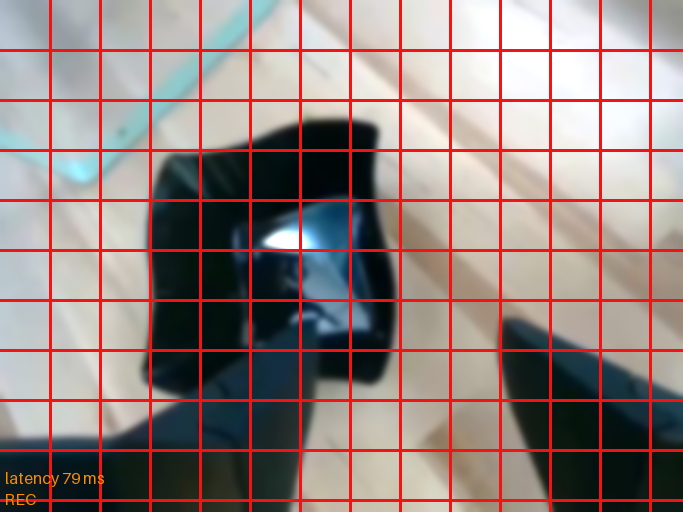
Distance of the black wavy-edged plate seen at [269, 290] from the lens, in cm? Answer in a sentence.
Its depth is about 16.2 centimetres.
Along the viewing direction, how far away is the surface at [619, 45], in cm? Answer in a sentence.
The depth is 16.4 centimetres.
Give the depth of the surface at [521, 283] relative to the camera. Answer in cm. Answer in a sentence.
I'd say 15.6 centimetres.
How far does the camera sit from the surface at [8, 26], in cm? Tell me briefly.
Approximately 28.7 centimetres.
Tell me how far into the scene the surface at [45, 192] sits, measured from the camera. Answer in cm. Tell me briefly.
24.2 centimetres, roughly.
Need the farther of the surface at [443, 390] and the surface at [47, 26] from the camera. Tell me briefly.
The surface at [47, 26], by depth.
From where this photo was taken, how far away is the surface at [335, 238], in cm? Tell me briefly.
Looks like 15.7 centimetres.
